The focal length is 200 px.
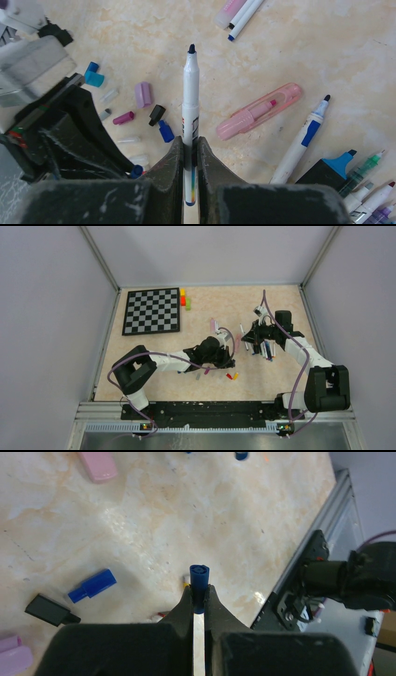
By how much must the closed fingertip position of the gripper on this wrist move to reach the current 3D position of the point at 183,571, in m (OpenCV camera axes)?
(-0.019, -0.012, 0.065)

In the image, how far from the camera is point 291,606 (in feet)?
1.087

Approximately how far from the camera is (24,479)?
0.439ft

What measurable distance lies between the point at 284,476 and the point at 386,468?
0.986 ft

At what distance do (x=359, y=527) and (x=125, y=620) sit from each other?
2.071 feet

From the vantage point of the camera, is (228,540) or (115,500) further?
(228,540)

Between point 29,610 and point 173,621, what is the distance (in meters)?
0.110

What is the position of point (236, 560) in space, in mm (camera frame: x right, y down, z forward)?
(46, -5, 263)

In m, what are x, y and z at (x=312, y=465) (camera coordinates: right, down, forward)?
(0.210, -0.187, 0.378)

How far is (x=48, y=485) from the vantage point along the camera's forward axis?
0.142 metres

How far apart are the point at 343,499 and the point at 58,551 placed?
1.843 ft

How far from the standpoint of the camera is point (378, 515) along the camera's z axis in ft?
1.668

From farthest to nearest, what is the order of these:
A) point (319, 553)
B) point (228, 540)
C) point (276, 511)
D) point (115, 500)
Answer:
point (319, 553) → point (276, 511) → point (228, 540) → point (115, 500)

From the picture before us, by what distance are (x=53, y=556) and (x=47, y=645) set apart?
0.466 ft

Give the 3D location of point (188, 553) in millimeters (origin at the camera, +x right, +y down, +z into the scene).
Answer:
(-14, -12, 217)

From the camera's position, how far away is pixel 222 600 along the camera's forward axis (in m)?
0.251

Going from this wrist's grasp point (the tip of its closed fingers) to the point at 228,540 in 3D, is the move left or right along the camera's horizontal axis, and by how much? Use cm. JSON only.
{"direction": "right", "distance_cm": 3.4}

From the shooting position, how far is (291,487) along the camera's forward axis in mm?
336

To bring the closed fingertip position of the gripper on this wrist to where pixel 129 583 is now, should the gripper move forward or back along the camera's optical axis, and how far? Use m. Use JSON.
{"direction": "forward", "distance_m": 0.031}

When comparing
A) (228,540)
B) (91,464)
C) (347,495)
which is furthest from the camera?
(347,495)

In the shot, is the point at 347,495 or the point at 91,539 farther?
the point at 347,495

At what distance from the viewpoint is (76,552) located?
154 millimetres

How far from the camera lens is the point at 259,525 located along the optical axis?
288 millimetres

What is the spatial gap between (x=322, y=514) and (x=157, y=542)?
1.208 feet

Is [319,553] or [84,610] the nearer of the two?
[84,610]

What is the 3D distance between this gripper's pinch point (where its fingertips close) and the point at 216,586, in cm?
9.6

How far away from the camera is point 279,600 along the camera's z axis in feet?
1.033
